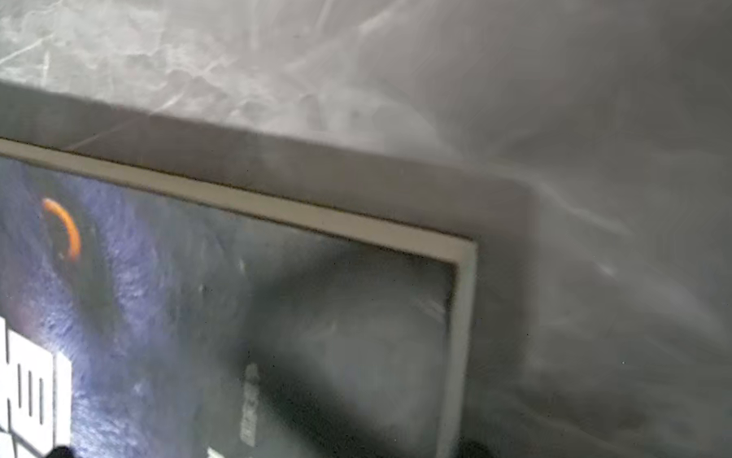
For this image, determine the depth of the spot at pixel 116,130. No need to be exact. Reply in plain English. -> Roughly 14 centimetres from the viewpoint.
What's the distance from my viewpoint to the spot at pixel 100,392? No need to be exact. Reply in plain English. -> About 13 centimetres from the camera.
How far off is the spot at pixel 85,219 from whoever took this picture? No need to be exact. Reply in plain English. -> Maybe 12 centimetres.
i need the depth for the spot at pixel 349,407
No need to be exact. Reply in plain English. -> About 10 centimetres.
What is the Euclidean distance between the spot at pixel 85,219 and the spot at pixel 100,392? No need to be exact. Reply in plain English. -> It comes to 4 centimetres.
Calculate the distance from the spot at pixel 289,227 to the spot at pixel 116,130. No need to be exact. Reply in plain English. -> 7 centimetres
